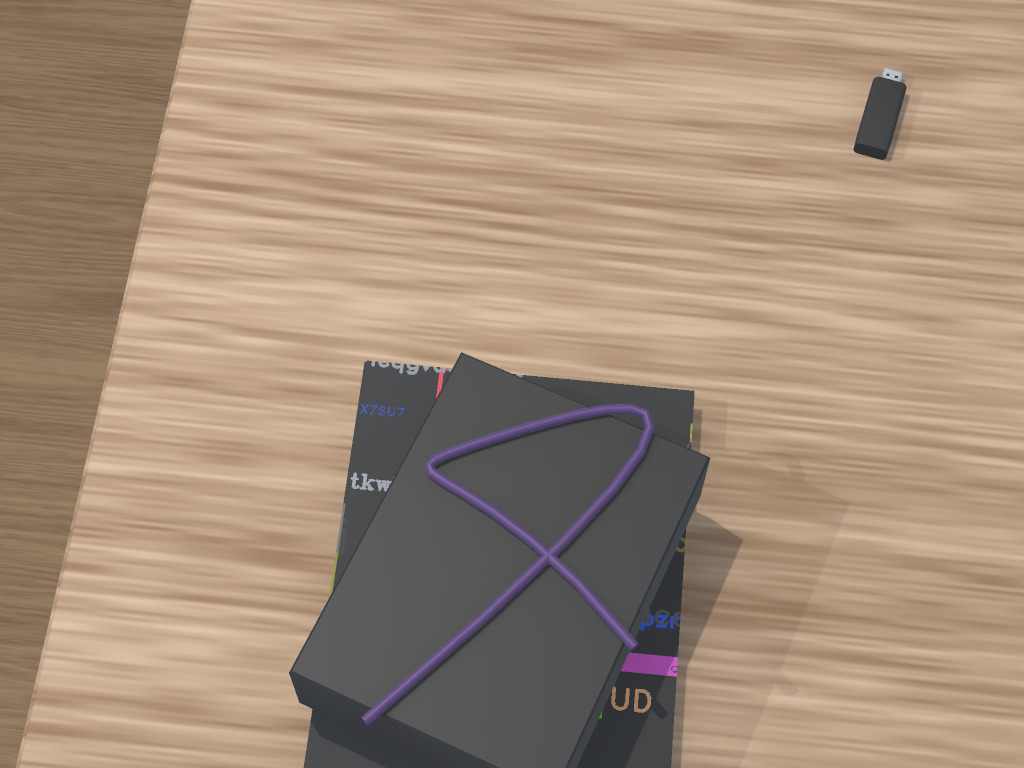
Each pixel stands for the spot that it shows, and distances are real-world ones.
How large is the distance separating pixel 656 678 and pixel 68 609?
0.212m

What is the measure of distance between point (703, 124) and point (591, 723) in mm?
267

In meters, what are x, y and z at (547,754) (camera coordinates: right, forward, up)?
(0.011, 0.593, -0.119)

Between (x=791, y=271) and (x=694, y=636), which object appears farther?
(x=791, y=271)

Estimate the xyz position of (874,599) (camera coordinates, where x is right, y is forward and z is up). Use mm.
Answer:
(131, 668, -78)

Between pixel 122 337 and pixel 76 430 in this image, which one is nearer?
pixel 122 337

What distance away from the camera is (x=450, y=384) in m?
0.650

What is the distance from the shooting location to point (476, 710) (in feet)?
1.965

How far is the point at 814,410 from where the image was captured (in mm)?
700

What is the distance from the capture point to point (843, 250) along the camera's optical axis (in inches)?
28.76

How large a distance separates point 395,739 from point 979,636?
21.3 centimetres

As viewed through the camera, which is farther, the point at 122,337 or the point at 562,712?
the point at 122,337

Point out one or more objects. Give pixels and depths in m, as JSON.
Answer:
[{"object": "box", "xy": [469, 559], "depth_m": 0.621}]

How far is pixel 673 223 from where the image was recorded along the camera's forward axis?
735mm

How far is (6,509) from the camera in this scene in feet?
4.794

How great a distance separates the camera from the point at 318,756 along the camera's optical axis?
0.629 metres

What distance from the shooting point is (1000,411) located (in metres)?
0.701

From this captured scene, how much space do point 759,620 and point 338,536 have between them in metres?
0.154
